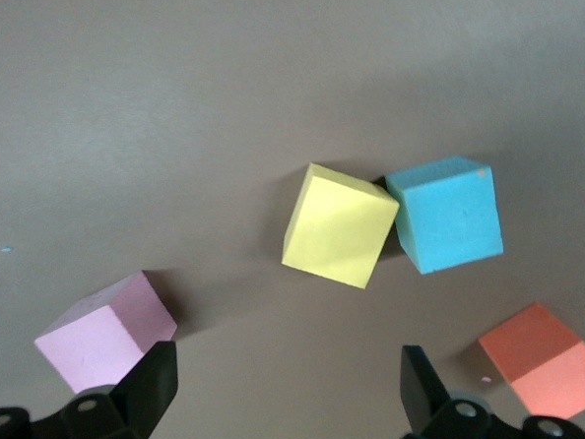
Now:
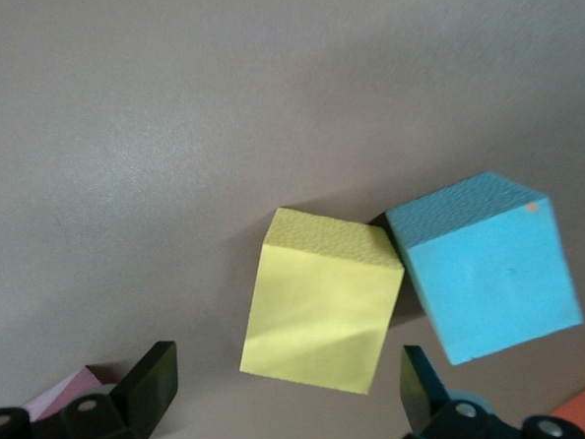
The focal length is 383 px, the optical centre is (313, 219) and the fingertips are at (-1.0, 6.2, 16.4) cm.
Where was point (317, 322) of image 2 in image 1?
[339, 233]
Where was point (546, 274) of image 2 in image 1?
[485, 217]
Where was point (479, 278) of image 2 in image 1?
[444, 215]
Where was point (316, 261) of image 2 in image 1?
[344, 190]
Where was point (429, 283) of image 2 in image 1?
[413, 215]
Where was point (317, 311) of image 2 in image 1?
[340, 225]
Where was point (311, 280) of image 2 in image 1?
[340, 203]
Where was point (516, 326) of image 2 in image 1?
[464, 250]
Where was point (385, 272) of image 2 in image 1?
[387, 203]
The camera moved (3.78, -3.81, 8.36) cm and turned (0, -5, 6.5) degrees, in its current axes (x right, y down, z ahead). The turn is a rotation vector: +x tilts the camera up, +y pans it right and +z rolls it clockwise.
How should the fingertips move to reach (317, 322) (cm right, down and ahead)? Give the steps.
Same point in image 1: (339, 233)
Lens distortion: small
With the camera's turn undone = (339, 233) rotated by (0, 5, -6.5) degrees = (374, 228)
Parallax in y = 228 - 322 = -94 px
Pixels from centre = 228 - 219 = 9 px
Depth = (focal length * move down - pixels from centre * move ahead) / parallax = (383 * (-3.81) - 9 * 8.36) / (-94) = (-1459.23 - 75.24) / (-94) = -1534.47 / (-94) = 16.3 cm
Right of the camera = (x - centre x) * depth / focal length = (317 - 313) * 16.3 / 383 = 0.2 cm
Down from the camera = (y - centre y) * depth / focal length = (322 - 219) * 16.3 / 383 = 4.4 cm
From the fingertips = (right, down, depth) - fingertips = (0.2, 4.4, 16.3) - (-1.0, 6.2, 16.4) = (1.2, -1.8, -0.1) cm
Between the fingers? maybe
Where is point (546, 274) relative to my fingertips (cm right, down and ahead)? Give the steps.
Same point in image 1: (485, 217)
Lens distortion: small
With the camera's turn undone = (485, 217) rotated by (0, 5, -6.5) degrees = (525, 195)
Parallax in y = 195 - 274 = -79 px
Pixels from centre = 195 - 219 = -24 px
Depth = (focal length * move down - pixels from centre * move ahead) / parallax = (383 * (-3.81) - (-24) * 8.36) / (-79) = (-1459.23 - (-200.64)) / (-79) = -1258.59 / (-79) = 15.9 cm
Right of the camera = (x - centre x) * depth / focal length = (546 - 313) * 15.9 / 383 = 9.7 cm
Down from the camera = (y - centre y) * depth / focal length = (274 - 219) * 15.9 / 383 = 2.3 cm
From the fingertips = (right, down, depth) - fingertips = (9.7, 2.3, 15.9) - (-1.0, 6.2, 16.4) = (10.7, -3.9, -0.5) cm
Between the fingers? no
